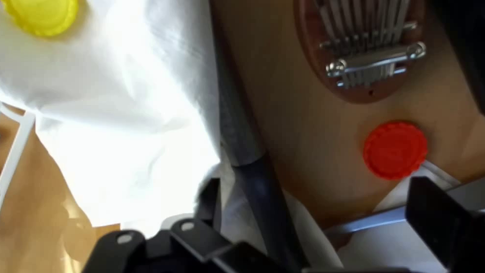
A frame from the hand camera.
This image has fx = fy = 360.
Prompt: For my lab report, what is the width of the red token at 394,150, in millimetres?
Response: 32mm

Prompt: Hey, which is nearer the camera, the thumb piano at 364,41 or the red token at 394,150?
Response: The thumb piano

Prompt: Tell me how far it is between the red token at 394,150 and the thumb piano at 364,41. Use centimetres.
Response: 6.4cm

